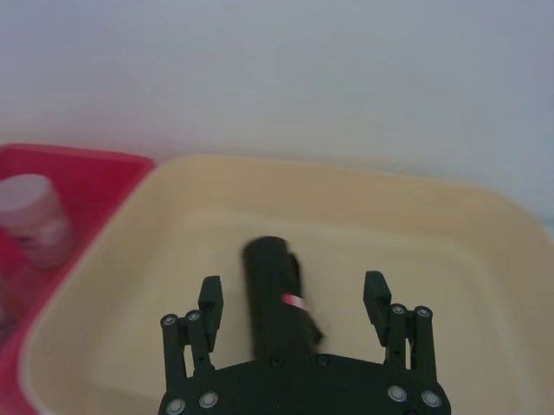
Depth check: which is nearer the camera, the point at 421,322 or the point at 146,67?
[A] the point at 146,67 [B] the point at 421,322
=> [B]
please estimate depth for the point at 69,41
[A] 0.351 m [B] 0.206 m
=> [A]
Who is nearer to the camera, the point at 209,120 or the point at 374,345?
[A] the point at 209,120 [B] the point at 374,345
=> [B]
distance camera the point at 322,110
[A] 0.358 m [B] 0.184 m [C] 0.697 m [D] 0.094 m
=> [A]
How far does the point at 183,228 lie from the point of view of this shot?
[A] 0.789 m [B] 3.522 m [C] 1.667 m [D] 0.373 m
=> [D]
